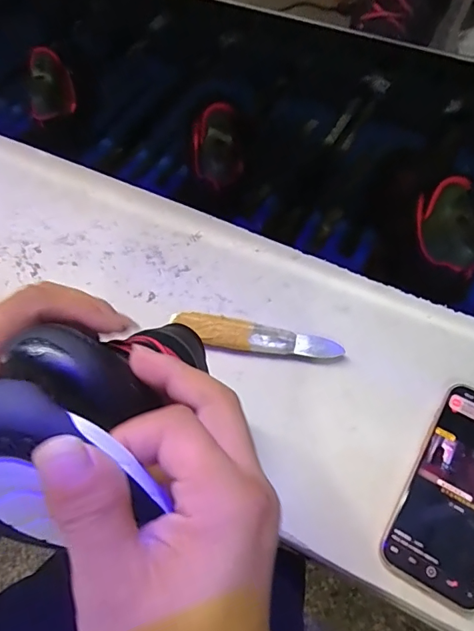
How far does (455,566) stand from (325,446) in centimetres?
13.2

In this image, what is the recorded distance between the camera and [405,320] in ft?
1.472

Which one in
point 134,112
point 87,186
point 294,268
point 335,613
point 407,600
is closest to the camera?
point 407,600

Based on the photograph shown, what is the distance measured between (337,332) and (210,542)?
0.325 metres

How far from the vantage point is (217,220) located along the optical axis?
0.539m

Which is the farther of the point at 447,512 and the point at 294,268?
the point at 294,268

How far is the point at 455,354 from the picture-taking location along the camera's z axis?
1.378ft

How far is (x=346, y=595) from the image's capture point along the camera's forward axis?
982 mm

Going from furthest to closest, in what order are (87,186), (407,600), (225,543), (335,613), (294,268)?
(335,613), (87,186), (294,268), (407,600), (225,543)

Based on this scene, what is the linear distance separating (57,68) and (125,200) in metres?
0.240

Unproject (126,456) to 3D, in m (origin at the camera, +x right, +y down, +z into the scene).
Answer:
(-0.042, 0.054, 0.172)

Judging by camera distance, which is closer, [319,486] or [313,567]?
[319,486]

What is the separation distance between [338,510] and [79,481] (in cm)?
28.2

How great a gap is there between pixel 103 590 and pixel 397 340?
1.179 feet

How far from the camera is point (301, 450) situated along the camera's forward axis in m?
0.396

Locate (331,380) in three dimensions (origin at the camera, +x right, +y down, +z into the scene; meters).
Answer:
(0.089, 0.062, 0.420)

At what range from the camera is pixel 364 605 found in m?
0.973

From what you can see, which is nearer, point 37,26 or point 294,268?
point 294,268

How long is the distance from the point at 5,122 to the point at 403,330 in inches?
27.93

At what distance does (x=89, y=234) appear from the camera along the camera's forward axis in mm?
538

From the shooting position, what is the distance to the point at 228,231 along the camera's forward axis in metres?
0.526

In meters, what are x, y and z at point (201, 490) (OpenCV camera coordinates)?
(-0.012, 0.062, 0.160)

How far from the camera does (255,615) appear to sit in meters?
0.156
